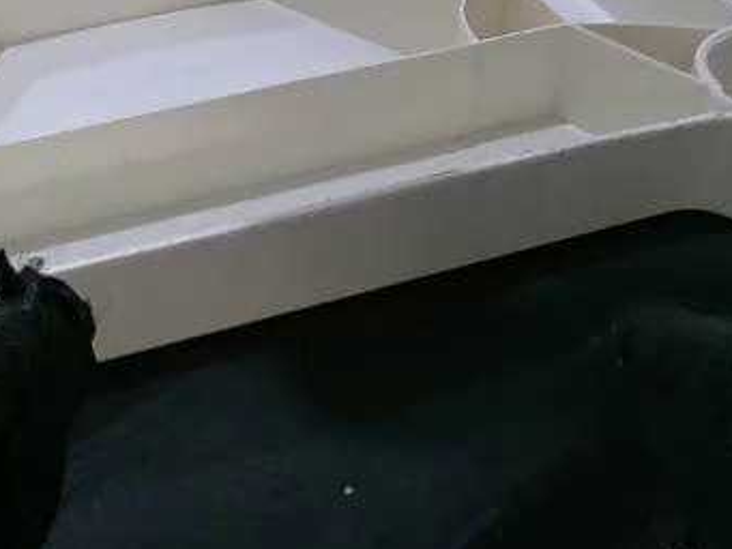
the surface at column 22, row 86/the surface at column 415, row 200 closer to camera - the surface at column 415, row 200
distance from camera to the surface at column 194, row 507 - 0.174 meters
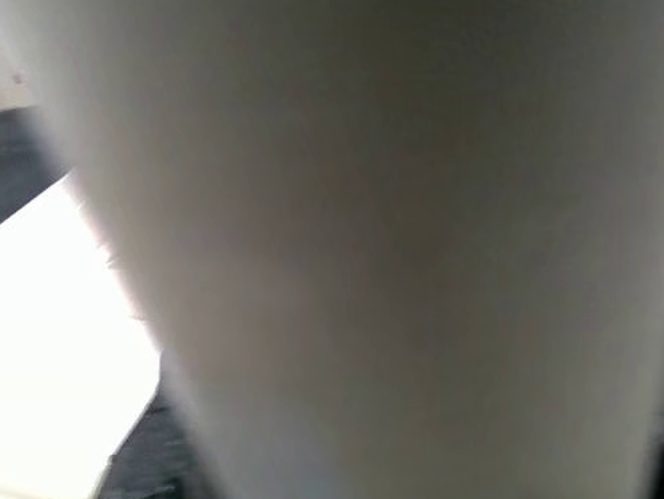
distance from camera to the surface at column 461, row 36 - 0.040 meters
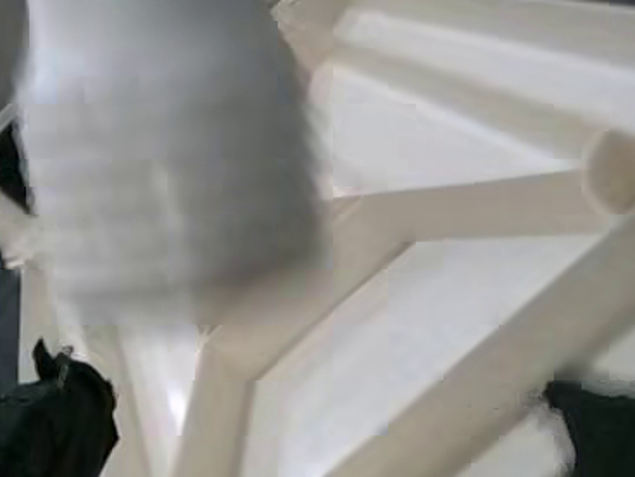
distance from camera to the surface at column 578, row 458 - 0.094 meters
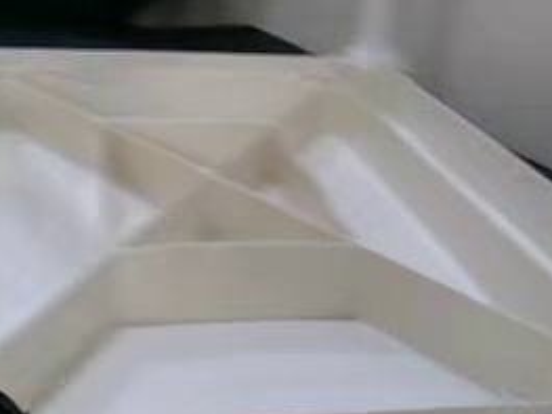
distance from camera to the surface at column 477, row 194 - 0.435 meters
